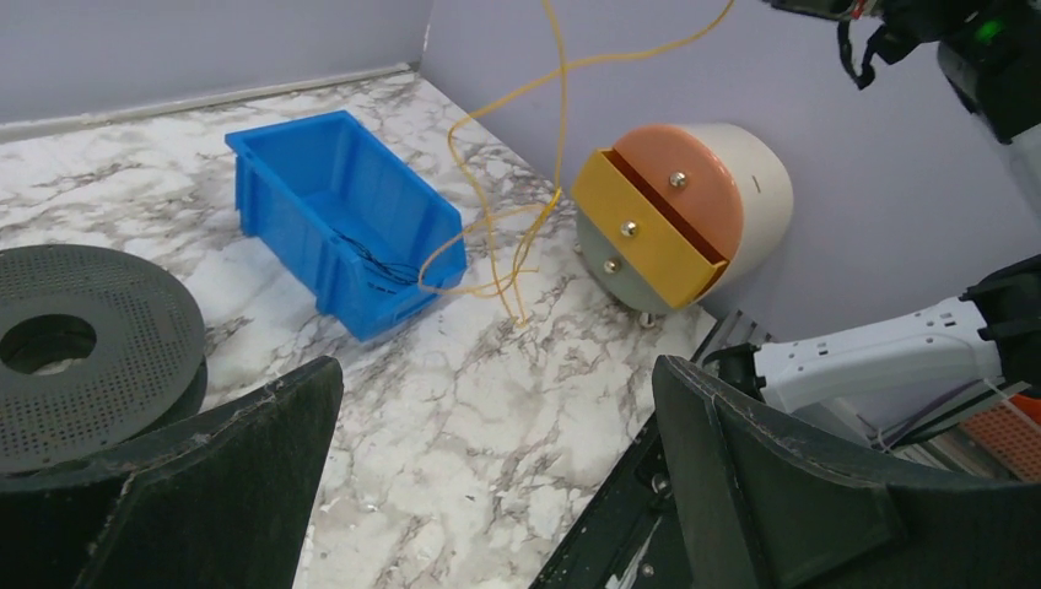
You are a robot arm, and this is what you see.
- viewer distance to the blue plastic bin near <338, 205>: 0.686 m
- true length of the blue plastic bin near <338, 205>: 0.259 m
- the blue plastic bin near <338, 205> width, estimated: 0.174 m
- range to the perforated flange near <96, 306>: 0.421 m
